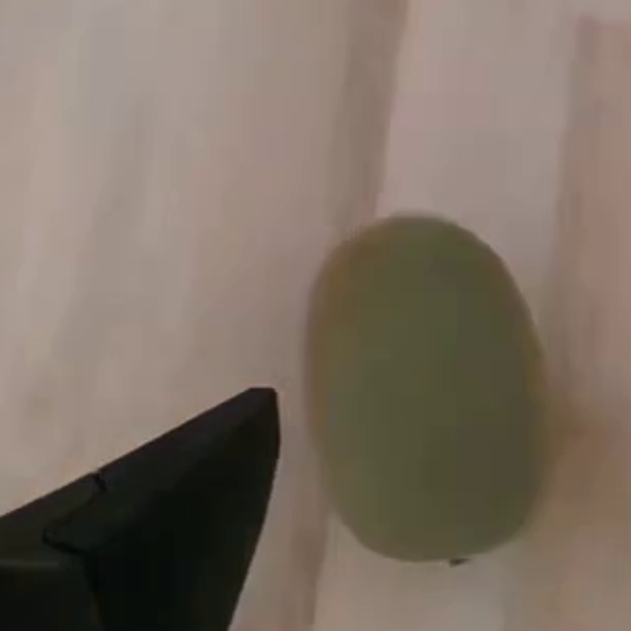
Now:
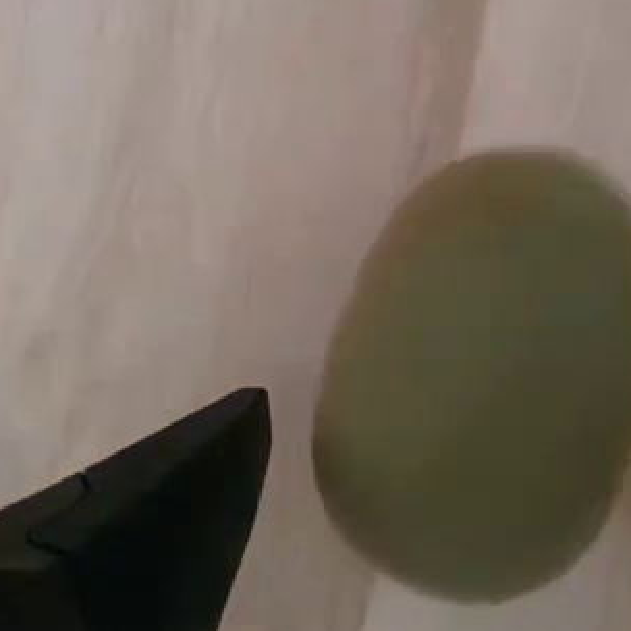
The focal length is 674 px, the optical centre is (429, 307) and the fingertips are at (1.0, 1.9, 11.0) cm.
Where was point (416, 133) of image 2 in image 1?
[337, 210]
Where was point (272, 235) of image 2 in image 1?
[227, 294]
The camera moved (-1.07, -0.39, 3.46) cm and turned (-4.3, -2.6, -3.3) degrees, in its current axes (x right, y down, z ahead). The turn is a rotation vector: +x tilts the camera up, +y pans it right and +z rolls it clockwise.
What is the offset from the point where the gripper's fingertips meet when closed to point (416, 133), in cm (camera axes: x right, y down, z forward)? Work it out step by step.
Match in image 1: (337, 210)
Lens distortion: small
With the camera's turn undone = (337, 210) rotated by (4.3, 2.6, 3.3) degrees = (374, 154)
Parallax in x = 374 − 416 = -42 px
Pixels from centre = 374 − 429 = -55 px
Depth = (focal length × move right − pixels from centre × move ahead) ÷ parallax = (674 × (-1.07) − (-55) × 3.46) ÷ (-42) = (-721.18 − (-190.3)) ÷ (-42) = -530.88 ÷ (-42) = 12.6 cm
Right of the camera = (x − centre x) × depth ÷ focal length = (416 − 429) × 12.6 ÷ 674 = -0.2 cm
Down from the camera = (y − centre y) × depth ÷ focal length = (133 − 307) × 12.6 ÷ 674 = -3.3 cm
Offset = (right, down, depth) − fingertips = (-0.2, -3.3, 12.6) − (1.0, 1.9, 11.0) = (-1.2, -5.2, 1.6) cm
Is that point where the fingertips would close? no
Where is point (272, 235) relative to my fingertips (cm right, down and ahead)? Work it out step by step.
Match in image 1: (227, 294)
Lens distortion: small
With the camera's turn undone = (227, 294) rotated by (4.3, 2.6, 3.3) degrees = (262, 233)
Parallax in x = 262 − 272 = -10 px
Pixels from centre = 262 − 429 = -167 px
Depth = (focal length × move right − pixels from centre × move ahead) ÷ parallax = (674 × (-1.07) − (-167) × 3.46) ÷ (-10) = (-721.18 − (-577.82)) ÷ (-10) = -143.36 ÷ (-10) = 14.3 cm
Right of the camera = (x − centre x) × depth ÷ focal length = (272 − 429) × 14.3 ÷ 674 = -3.3 cm
Down from the camera = (y − centre y) × depth ÷ focal length = (235 − 307) × 14.3 ÷ 674 = -1.5 cm
Offset = (right, down, depth) − fingertips = (-3.3, -1.5, 14.3) − (1.0, 1.9, 11.0) = (-4.3, -3.4, 3.3) cm
Is that point where the fingertips would close? no
